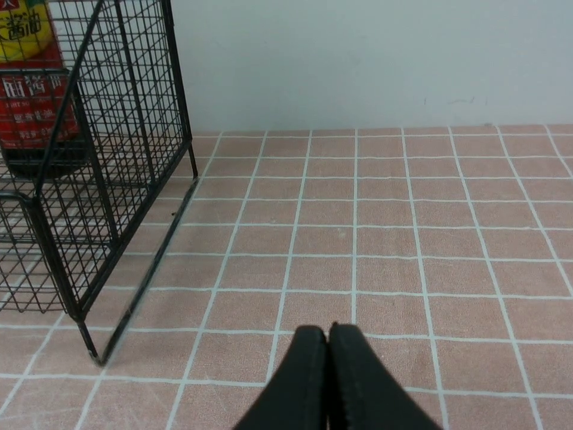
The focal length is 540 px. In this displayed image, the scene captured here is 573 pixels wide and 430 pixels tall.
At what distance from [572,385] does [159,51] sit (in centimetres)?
43.1

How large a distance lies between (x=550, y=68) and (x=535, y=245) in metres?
0.239

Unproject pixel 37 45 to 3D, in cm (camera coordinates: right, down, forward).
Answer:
(-18.5, -12.6, 41.6)

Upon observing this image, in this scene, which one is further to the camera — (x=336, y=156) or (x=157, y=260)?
(x=336, y=156)

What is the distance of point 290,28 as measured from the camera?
0.551 m

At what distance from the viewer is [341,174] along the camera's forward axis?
20.59 inches

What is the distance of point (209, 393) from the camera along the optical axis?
32.1 cm

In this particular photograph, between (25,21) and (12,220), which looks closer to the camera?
(25,21)

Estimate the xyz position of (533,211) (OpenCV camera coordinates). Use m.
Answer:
(0.207, -0.003, 0.446)

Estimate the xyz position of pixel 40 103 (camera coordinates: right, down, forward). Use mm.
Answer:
(-190, -86, 430)

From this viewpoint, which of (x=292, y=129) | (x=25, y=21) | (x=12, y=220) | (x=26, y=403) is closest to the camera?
(x=26, y=403)

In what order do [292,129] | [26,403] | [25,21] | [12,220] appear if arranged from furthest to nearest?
1. [292,129]
2. [12,220]
3. [25,21]
4. [26,403]

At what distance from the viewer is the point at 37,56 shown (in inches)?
16.58

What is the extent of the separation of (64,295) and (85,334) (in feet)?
0.118

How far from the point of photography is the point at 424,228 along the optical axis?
439mm

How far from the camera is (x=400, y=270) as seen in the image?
0.397 meters

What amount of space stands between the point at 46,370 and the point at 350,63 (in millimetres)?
401

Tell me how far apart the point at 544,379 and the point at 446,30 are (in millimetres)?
364

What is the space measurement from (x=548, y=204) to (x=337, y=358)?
0.417m

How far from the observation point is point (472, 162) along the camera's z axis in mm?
522

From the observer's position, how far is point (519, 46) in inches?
21.34

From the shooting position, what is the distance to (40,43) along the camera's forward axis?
1.376 ft

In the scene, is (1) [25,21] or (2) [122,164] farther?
(2) [122,164]
